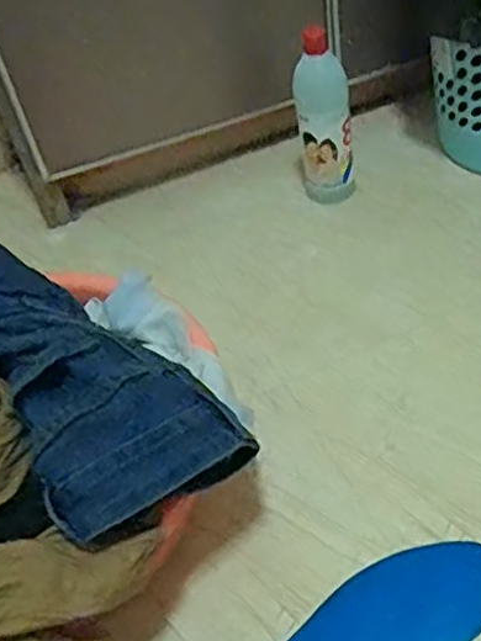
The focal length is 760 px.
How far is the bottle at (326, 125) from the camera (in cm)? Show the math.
Opposite edges: (315, 24), (328, 203)
Actual span ≈ 20.3 cm
Span in the image = √((328 - 315)² + (203 - 24)²) = 179 px
Distance = focal length · actual span / span in the image = 760 · 20.3 / 179 = 86.2 cm
